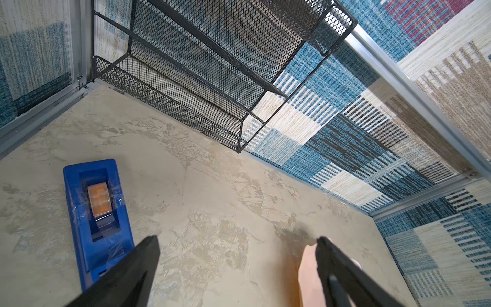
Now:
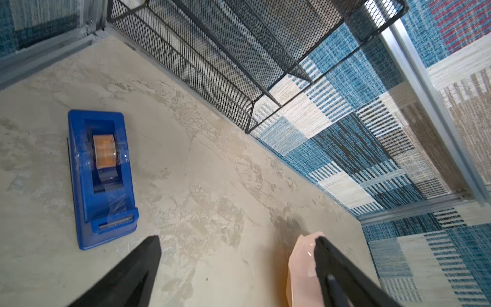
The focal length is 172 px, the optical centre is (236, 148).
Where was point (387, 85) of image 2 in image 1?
[365, 83]
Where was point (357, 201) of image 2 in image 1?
[365, 197]
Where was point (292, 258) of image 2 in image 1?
[302, 270]
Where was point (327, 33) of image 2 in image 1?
[297, 47]
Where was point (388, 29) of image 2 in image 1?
[351, 35]
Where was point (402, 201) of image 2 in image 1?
[411, 190]
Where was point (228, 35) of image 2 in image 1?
[207, 66]
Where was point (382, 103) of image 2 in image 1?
[365, 100]
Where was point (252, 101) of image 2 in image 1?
[240, 120]
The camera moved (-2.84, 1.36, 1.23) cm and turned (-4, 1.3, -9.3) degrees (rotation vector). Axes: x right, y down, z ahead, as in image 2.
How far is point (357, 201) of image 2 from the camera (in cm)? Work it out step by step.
Same point in image 1: (365, 197)
Lens distortion: small
Corrected for the turn = (365, 197) rotated by (4, -1.3, 9.3) degrees = (348, 203)
Shift in x = 348 - 357 = -9 px, too small to triangulate
Depth by eye: about 76.6 cm
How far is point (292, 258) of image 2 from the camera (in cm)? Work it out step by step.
Same point in image 1: (302, 270)
Lens distortion: small, but non-square pixels can throw off triangulation
Depth by eye: about 35.2 cm
